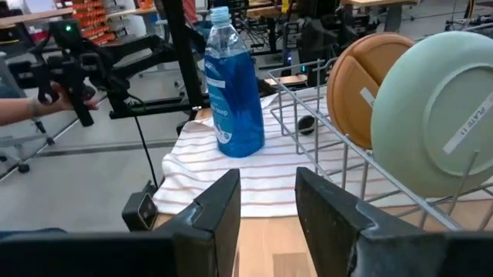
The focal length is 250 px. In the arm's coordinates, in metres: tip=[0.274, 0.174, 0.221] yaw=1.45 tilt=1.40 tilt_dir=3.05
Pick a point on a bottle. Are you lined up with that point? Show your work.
Bottle: pixel (229, 69)
Where the gripper would land if lowered vertically: below the image
Gap right in the image ≈ -0.048 m
Gap up in the image ≈ 0.349 m
Image right, in the arm's axes = (cos(yaw), sin(yaw)) = (cos(1.45), sin(1.45)) = (0.121, 0.993)
Image up, in the arm's axes = (-sin(yaw), cos(yaw)) = (-0.993, 0.121)
Move = gap right · image right + gap up · image up = -0.048 · (0.121, 0.993) + 0.349 · (-0.993, 0.121) = (-0.352, -0.005) m
Goal = tip + move = (0.274, 0.174) + (-0.352, -0.005) = (-0.078, 0.169) m
Length of the move = √((-0.352)² + (-0.005)²) = 0.352 m
Lined up (within 0.02 m)? 0.352 ≥ 0.02, so no
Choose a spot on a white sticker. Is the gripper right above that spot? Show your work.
White sticker: pixel (487, 104)
Where the gripper would land if lowered vertically: below the image
Gap right in the image ≈ 0.238 m
Gap up in the image ≈ 0.160 m
Image right, in the arm's axes = (cos(yaw), sin(yaw)) = (cos(1.45), sin(1.45)) = (0.121, 0.993)
Image up, in the arm's axes = (-sin(yaw), cos(yaw)) = (-0.993, 0.121)
Move = gap right · image right + gap up · image up = 0.238 · (0.121, 0.993) + 0.160 · (-0.993, 0.121) = (-0.130, 0.256) m
Goal = tip + move = (0.274, 0.174) + (-0.130, 0.256) = (0.144, 0.430) m
Length of the move = √((-0.130)² + 0.256²) = 0.287 m
Lined up (within 0.02 m)? 0.287 ≥ 0.02, so no
